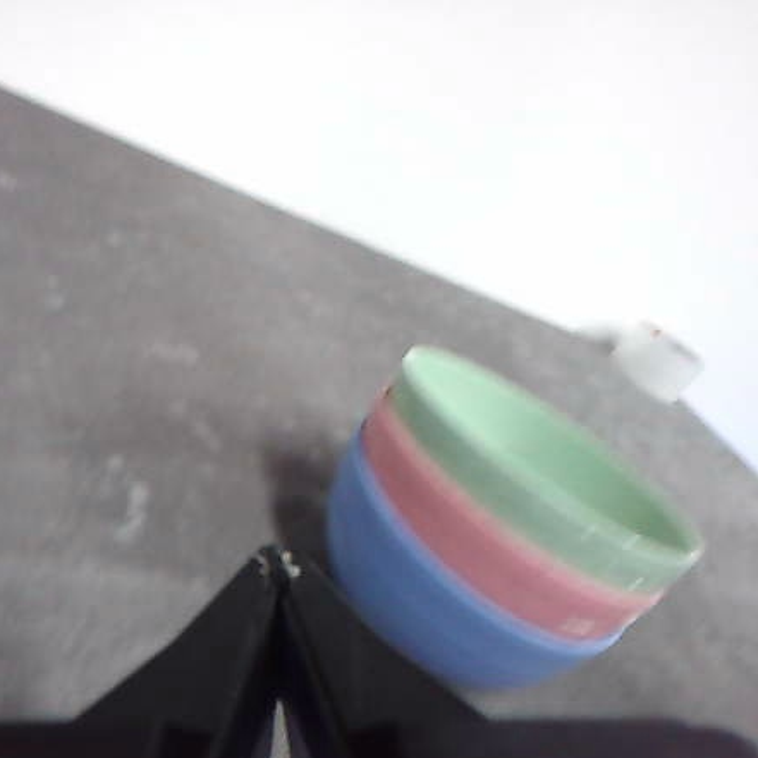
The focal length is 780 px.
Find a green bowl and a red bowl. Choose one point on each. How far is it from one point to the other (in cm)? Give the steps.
Green bowl: at (511, 473), depth ≈ 28.2 cm
Red bowl: at (499, 562), depth ≈ 28.7 cm
Difference across the image ≈ 3.3 cm
Depth difference = 28.7 - 28.2 = 0.5 cm
Total distance = sqrt(difference across the image^2 + depth difference^2) = sqrt(3.3^2 + 0.5^2) = 3.3 cm
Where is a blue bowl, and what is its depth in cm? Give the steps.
Pixel: (411, 600)
Opposite edges: (328, 503), (549, 675)
Span in pixels = sqrt((549 - 328)^2 + (675 - 503)^2) = 280 px
Physical span ≈ 11.5 cm
Depth = focal length * physical span / span in pixels = 780 * 11.5 / 280 = 32.0 cm
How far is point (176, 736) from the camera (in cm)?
6.2
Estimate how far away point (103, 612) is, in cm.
30.0
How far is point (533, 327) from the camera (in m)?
1.032
